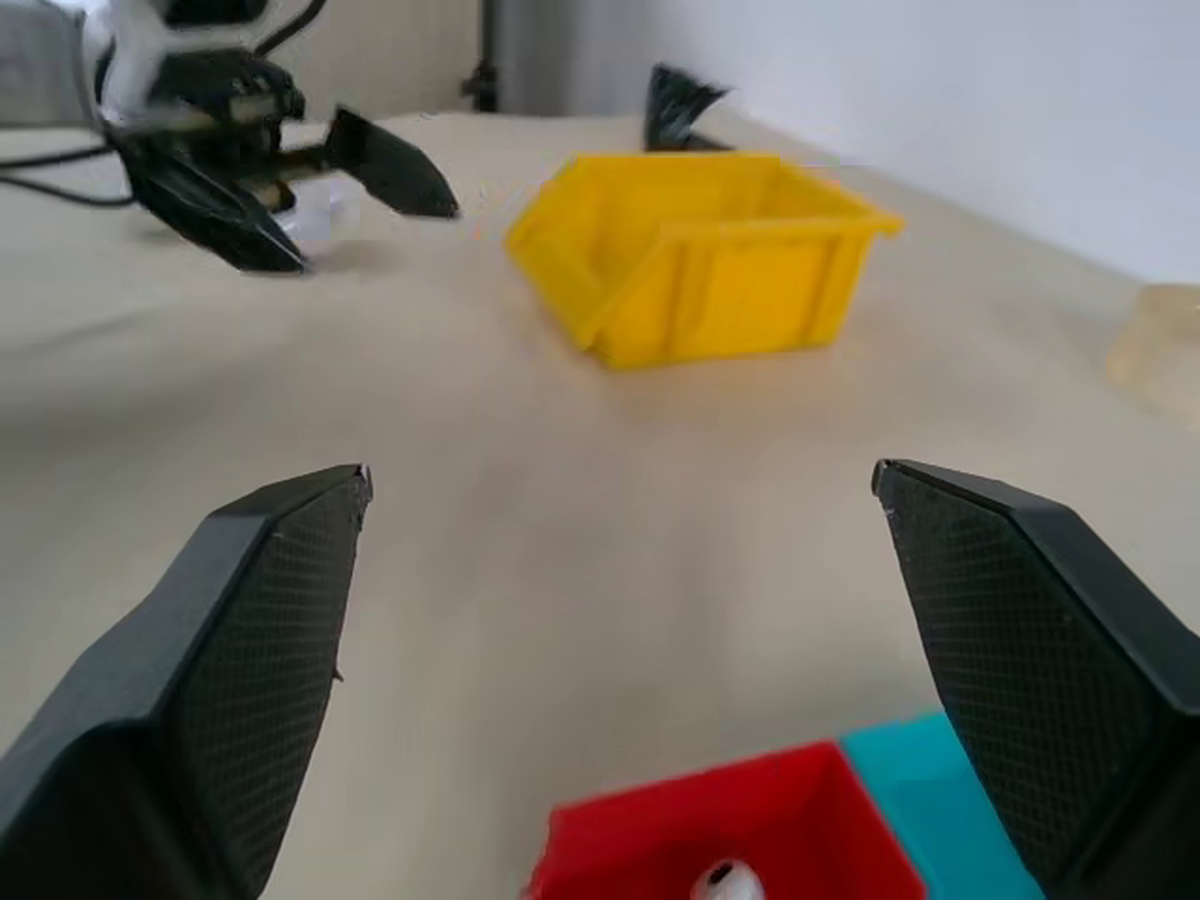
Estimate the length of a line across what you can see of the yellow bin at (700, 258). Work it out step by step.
Physical span ≈ 18.8 cm
Opposite edges: (518, 264), (865, 253)
Span in pixels = √((865 − 518)² + (264 − 253)²) = 347 px
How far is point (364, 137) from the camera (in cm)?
32.6
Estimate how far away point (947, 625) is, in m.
0.084
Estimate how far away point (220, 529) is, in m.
0.073
